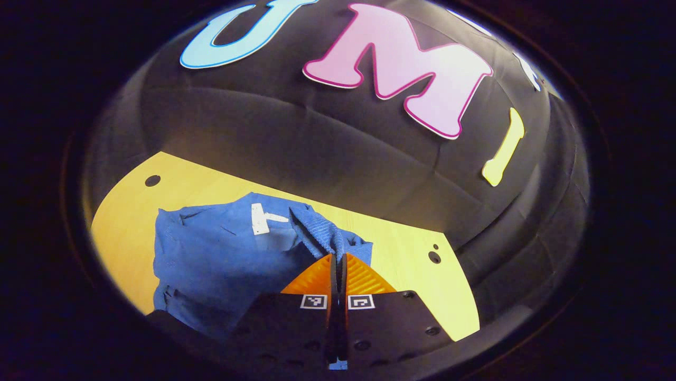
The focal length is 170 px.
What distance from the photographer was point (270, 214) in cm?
36.5

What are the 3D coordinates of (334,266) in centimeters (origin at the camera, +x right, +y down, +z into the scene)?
(-0.2, 6.1, 11.5)

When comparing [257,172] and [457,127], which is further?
[257,172]

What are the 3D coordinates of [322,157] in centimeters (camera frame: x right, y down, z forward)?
(-3.2, -9.2, 36.1)

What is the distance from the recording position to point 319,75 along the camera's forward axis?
22.5cm

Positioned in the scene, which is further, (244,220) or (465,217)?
(465,217)

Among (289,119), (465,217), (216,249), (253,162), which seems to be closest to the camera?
(216,249)

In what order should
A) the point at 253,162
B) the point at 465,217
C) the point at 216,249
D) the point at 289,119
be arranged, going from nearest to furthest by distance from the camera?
the point at 216,249 → the point at 289,119 → the point at 253,162 → the point at 465,217

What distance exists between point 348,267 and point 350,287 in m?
0.027

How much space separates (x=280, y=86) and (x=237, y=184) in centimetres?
29.4

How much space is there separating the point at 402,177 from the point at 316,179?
0.667 feet

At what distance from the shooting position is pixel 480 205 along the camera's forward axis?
401 mm

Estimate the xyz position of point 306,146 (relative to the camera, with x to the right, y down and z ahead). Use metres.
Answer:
(-0.064, -0.114, 0.340)

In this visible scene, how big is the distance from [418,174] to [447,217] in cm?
23.0

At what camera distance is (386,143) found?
31.2 centimetres

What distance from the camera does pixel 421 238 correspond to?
46.3 cm

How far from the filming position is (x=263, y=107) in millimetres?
268

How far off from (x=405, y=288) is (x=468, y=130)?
41.9cm

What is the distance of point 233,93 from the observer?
23.5 cm

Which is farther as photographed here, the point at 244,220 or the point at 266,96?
the point at 244,220

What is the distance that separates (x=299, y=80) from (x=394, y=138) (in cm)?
22.2

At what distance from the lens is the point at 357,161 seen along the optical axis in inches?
13.93

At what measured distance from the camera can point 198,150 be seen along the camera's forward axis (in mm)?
326
